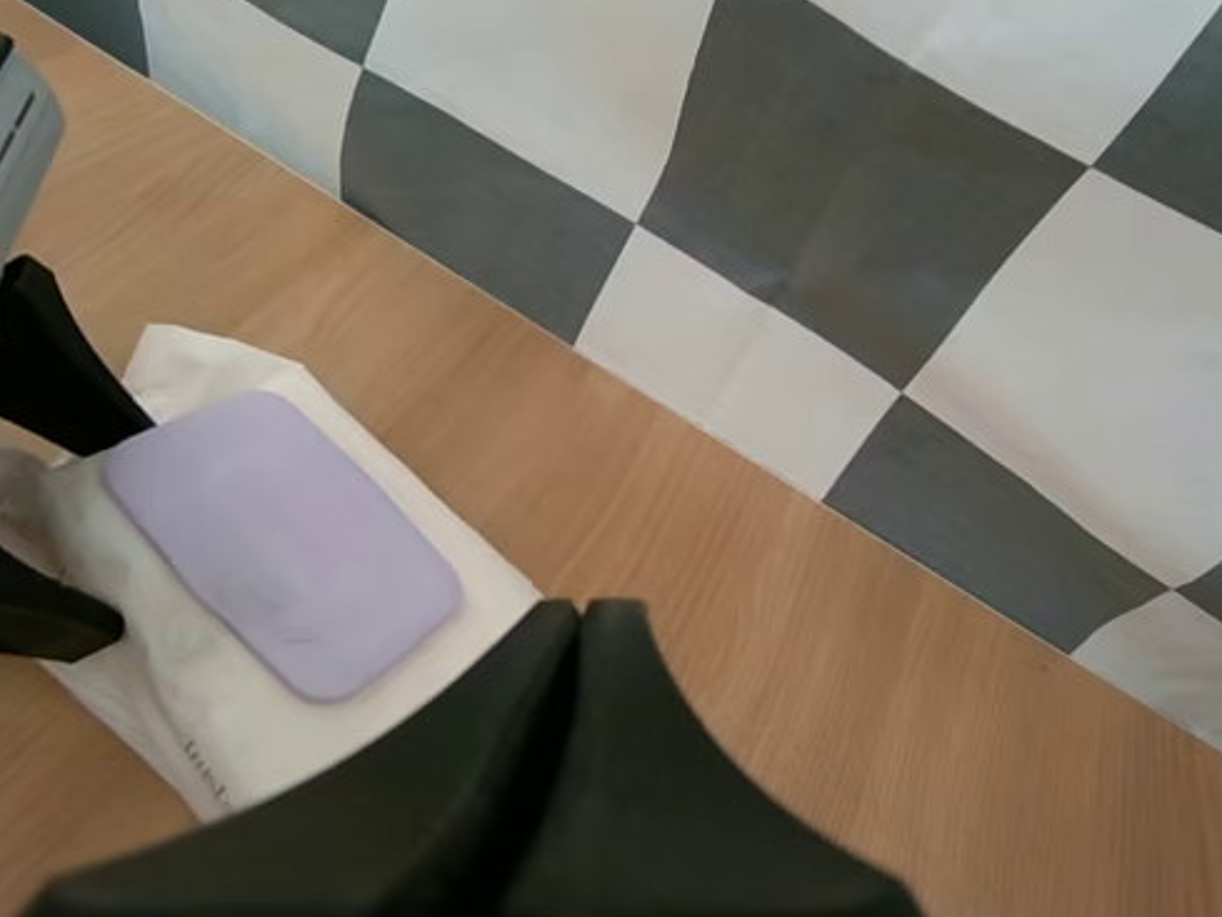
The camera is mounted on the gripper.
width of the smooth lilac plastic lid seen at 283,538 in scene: 6.9 cm
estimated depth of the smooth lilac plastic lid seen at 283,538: 31.1 cm
